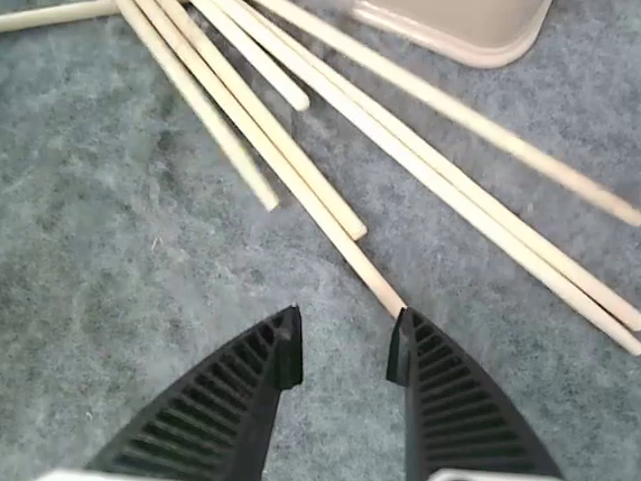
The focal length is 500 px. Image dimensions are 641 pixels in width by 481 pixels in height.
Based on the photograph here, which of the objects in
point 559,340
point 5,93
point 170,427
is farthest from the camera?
point 5,93

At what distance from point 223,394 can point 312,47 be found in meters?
0.12

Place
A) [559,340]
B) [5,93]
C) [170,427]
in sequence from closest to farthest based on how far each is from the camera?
[170,427] < [559,340] < [5,93]

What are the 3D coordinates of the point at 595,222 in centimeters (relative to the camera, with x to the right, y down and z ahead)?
(8.7, -0.6, 15.8)

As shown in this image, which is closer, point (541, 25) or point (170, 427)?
point (170, 427)

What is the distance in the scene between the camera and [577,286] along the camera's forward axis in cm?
15.3

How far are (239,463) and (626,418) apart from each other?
123 mm

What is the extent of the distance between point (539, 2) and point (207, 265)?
13.1 cm

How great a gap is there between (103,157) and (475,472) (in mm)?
152

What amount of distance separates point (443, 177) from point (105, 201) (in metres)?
0.11

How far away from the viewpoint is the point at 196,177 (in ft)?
0.56

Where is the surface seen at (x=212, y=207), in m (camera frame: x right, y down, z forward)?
(-0.036, -0.011, 0.169)

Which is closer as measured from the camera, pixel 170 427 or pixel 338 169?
pixel 170 427

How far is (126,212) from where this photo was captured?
17.1cm

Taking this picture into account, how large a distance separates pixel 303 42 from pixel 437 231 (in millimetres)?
80

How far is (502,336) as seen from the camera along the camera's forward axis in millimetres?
155

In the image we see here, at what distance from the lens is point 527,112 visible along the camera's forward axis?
0.544 ft

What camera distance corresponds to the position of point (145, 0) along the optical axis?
180 millimetres

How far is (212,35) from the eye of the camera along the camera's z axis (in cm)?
18.0

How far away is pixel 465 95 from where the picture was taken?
6.63 inches

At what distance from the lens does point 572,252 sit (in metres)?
0.16

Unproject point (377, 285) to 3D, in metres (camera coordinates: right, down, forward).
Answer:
(0.018, 0.014, 0.159)

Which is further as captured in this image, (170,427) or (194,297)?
(194,297)
